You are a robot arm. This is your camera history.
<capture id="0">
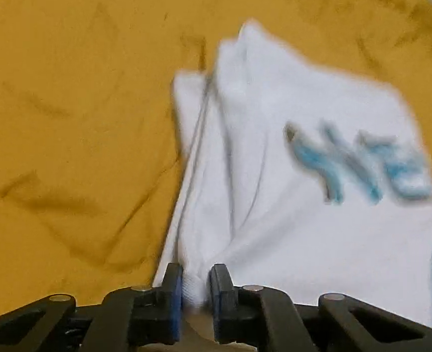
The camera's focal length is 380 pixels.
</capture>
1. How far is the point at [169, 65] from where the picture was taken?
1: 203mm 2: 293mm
2
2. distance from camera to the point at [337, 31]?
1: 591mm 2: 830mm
1
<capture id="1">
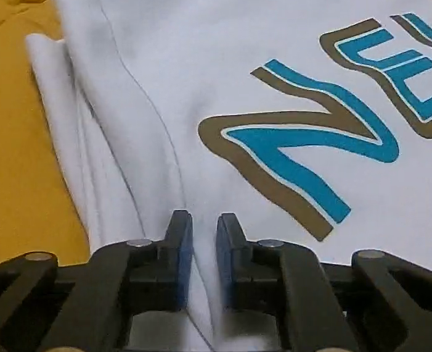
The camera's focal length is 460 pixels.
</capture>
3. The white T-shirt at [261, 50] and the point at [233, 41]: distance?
13mm.
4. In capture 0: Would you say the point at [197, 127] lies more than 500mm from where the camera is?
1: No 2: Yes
1
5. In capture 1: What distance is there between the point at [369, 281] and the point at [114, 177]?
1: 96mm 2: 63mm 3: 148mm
1
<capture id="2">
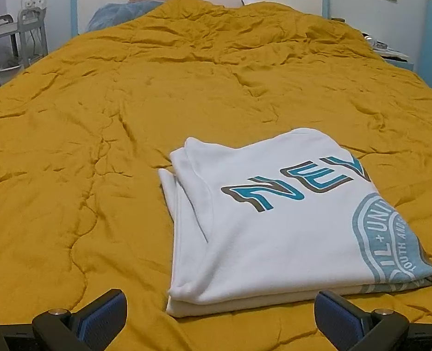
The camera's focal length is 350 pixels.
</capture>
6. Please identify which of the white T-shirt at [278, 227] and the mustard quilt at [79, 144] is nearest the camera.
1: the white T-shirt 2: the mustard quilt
1
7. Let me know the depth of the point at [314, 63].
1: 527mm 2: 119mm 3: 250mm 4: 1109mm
4
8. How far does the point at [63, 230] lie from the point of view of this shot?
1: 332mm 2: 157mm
1
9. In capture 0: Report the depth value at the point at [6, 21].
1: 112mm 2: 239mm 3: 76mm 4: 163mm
2
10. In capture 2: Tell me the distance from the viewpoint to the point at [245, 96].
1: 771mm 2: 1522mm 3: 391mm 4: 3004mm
1
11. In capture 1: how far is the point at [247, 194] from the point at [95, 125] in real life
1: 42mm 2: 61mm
2
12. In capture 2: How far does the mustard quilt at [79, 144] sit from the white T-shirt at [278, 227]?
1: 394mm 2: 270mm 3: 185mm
1
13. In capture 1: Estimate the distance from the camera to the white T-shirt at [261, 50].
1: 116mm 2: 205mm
2
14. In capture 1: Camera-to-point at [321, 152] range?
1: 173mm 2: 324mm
1
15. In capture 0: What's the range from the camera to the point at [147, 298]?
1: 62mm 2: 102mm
2
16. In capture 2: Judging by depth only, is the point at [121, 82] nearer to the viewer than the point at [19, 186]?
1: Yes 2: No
2
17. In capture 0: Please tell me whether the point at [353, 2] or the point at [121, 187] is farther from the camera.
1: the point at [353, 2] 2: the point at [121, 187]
1
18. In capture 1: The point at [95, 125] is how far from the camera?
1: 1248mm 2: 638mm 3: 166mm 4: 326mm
3
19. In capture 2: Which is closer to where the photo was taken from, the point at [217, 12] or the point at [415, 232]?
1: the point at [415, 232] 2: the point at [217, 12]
1
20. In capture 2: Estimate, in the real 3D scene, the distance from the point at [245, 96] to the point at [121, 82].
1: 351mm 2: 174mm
1
